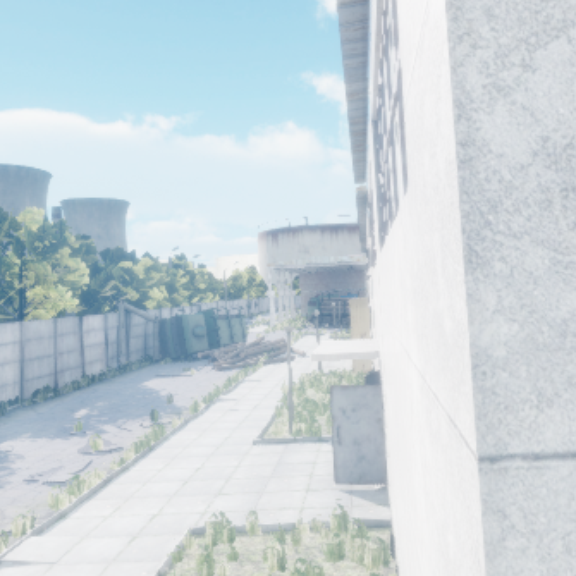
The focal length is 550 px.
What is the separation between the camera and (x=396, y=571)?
26.8 feet

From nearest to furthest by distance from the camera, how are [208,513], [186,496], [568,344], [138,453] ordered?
1. [568,344]
2. [208,513]
3. [186,496]
4. [138,453]

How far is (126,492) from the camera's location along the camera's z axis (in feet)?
44.8

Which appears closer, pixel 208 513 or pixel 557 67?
pixel 557 67

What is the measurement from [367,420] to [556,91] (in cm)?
1161

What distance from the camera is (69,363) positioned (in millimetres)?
32250

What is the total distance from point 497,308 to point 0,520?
13.8 metres

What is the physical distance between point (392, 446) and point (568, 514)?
250 inches

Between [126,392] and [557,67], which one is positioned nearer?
[557,67]

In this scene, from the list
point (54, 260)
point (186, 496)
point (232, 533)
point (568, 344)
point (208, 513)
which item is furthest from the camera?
point (54, 260)

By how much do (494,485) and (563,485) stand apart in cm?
17

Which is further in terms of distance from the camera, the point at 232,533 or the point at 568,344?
the point at 232,533

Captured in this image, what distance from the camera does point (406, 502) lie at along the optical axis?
484 cm

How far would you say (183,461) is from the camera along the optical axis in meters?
15.8

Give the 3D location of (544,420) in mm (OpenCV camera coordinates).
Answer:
(648, 329, 1347)

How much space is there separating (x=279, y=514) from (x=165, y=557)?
251cm

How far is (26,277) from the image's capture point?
117 ft

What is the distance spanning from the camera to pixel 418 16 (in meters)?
1.94

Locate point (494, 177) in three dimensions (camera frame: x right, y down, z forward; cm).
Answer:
(54, -29, 136)

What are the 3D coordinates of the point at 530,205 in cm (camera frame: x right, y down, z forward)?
(63, -22, 135)

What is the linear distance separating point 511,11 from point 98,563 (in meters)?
11.0

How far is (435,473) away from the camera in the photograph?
2355 millimetres

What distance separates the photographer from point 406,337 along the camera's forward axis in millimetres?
3607
